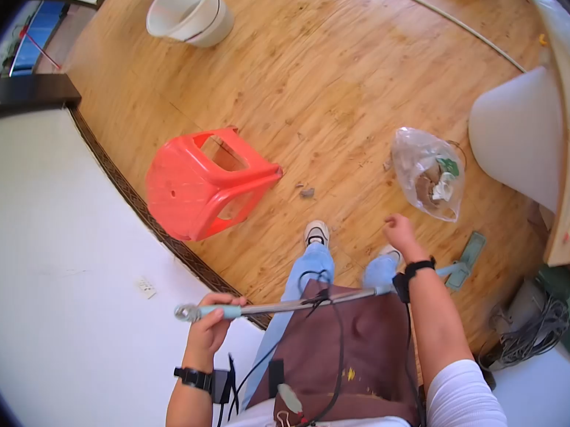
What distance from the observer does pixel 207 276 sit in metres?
1.117

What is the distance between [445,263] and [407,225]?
665 mm

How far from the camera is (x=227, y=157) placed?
3.169ft

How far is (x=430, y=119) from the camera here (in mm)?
713

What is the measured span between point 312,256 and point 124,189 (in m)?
1.155

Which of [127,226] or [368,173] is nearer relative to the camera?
[368,173]

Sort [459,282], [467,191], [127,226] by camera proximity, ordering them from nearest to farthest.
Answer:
[467,191] → [459,282] → [127,226]

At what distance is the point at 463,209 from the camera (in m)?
0.769

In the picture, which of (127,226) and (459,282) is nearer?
(459,282)

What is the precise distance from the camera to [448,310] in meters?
0.276

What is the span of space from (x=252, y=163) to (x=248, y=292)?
72.9 centimetres

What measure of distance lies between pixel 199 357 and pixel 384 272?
2.088 ft

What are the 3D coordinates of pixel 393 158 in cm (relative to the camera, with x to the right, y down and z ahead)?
(41.9, -21.7, 79.2)

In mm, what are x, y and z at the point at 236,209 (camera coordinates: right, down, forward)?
(-234, -20, 1066)

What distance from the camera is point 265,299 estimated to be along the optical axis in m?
1.144

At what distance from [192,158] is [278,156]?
0.429 metres

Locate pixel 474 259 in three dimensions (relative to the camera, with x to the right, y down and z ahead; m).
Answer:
(0.896, 0.218, 0.775)

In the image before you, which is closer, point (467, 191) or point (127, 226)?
point (467, 191)

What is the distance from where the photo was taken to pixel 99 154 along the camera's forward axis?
3.479 ft

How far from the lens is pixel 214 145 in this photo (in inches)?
37.74

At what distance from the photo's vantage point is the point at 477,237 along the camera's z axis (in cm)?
74.2

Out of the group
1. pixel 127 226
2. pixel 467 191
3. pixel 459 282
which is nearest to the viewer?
pixel 467 191

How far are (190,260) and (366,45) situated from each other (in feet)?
4.322
